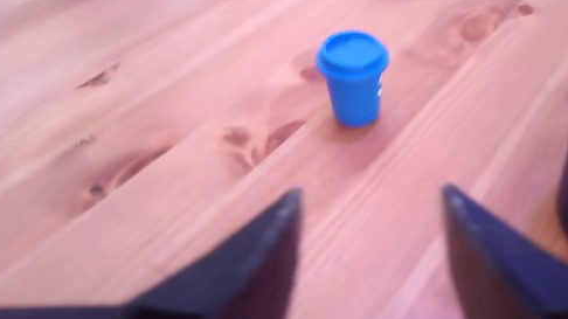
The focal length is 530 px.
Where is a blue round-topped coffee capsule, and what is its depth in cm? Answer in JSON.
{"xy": [351, 59], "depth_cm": 25.6}
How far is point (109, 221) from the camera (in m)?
0.238
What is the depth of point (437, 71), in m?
0.310
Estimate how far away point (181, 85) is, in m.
0.316
